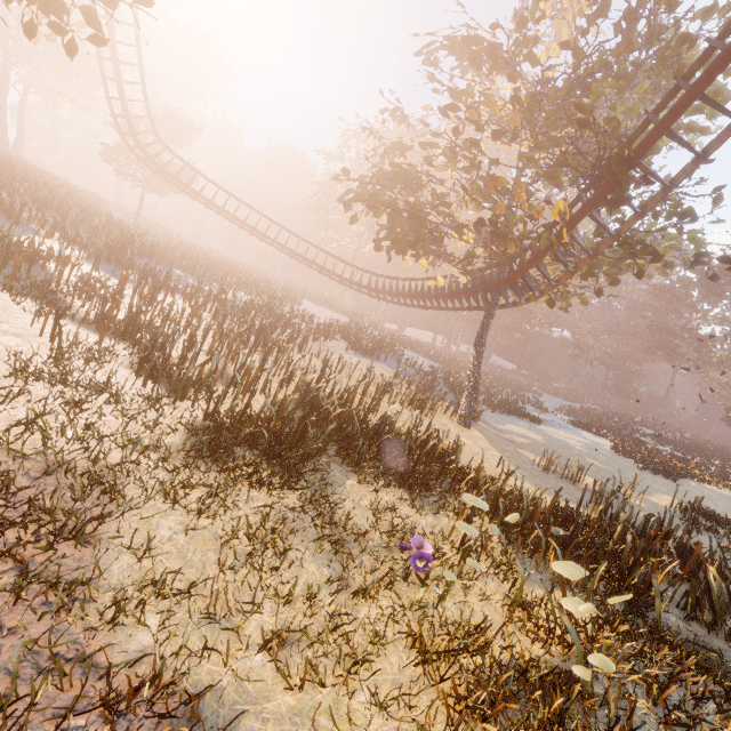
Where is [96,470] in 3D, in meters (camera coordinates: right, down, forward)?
(-3.92, 1.52, 5.33)

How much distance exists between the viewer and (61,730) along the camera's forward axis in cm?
267

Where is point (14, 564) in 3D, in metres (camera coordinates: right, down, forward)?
(-3.52, 2.00, 3.67)

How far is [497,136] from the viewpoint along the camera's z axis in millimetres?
13547

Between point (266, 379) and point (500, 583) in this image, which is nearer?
point (500, 583)

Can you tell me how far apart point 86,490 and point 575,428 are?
3457 centimetres

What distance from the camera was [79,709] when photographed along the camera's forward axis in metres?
2.93

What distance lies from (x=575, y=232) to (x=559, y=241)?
57cm

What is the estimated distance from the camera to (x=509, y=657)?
557 centimetres

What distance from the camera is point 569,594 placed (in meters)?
6.94

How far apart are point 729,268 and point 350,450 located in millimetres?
18675

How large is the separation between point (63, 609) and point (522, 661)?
6066 mm

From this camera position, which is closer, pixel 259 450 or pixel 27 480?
pixel 27 480

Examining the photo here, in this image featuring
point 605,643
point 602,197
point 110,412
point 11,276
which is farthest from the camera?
point 602,197

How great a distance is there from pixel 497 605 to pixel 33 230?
20.9m

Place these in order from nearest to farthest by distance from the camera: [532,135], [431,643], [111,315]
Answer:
[431,643]
[111,315]
[532,135]

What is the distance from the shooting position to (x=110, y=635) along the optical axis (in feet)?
11.5

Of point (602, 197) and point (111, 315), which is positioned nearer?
point (111, 315)

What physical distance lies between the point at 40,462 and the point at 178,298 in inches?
518

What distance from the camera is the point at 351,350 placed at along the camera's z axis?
24531 mm

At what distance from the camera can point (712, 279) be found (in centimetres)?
1666

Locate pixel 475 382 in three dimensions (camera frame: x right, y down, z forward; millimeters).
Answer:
(5640, 847, 18703)

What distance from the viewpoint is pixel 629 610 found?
7527 mm
